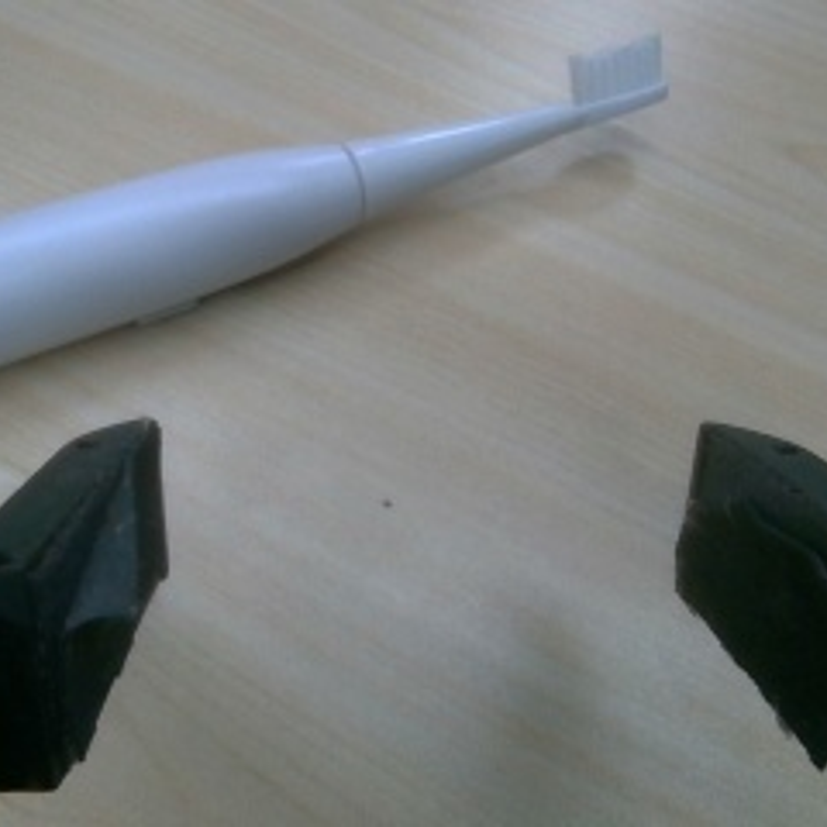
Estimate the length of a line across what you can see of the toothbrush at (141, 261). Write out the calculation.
Real span ≈ 2.5 cm
Edges: (117, 187), (159, 315)
Span in pixels = √((159 − 117)² + (315 − 187)²) = 135 px
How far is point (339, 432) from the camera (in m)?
0.145
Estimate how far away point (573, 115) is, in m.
0.169
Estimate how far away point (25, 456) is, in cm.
13.8
